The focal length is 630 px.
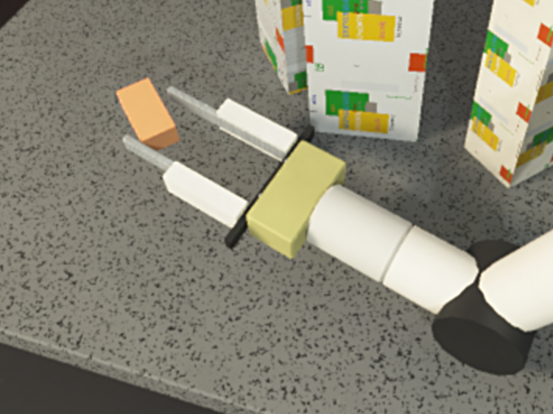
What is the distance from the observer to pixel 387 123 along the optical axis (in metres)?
0.580

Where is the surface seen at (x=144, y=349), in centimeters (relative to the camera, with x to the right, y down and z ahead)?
(-10.0, 10.7, 48.7)

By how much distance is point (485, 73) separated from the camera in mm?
504

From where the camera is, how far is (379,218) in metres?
0.432

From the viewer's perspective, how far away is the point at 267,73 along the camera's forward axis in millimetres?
669

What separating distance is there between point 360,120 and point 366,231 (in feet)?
0.606

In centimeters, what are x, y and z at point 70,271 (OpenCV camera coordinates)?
(-17.1, 5.3, 53.6)

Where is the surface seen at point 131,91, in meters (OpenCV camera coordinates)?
(-0.116, -0.093, 0.504)

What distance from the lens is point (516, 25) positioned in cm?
44.7

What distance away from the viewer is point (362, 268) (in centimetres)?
43.9

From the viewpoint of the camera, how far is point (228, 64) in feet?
2.246

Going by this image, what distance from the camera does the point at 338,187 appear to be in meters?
0.449

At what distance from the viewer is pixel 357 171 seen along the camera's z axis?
575mm
